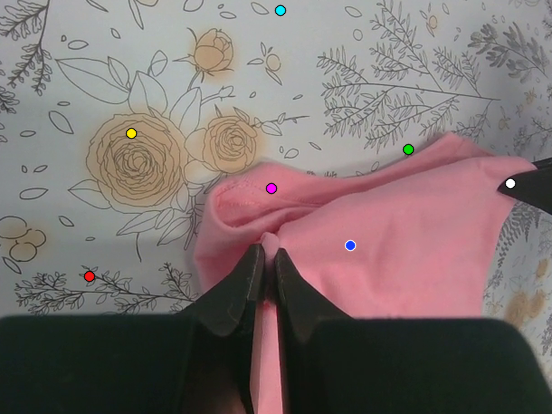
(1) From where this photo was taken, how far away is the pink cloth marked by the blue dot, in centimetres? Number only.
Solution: 17.8
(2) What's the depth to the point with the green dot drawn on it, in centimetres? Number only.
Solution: 22.4
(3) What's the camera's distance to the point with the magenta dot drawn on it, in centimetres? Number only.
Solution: 16.9
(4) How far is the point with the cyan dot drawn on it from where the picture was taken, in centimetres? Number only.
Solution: 16.4
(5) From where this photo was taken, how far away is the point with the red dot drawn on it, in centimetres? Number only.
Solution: 14.1
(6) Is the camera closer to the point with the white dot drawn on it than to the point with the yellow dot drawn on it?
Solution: nope
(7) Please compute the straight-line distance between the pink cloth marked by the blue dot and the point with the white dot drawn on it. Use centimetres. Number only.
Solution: 12.0
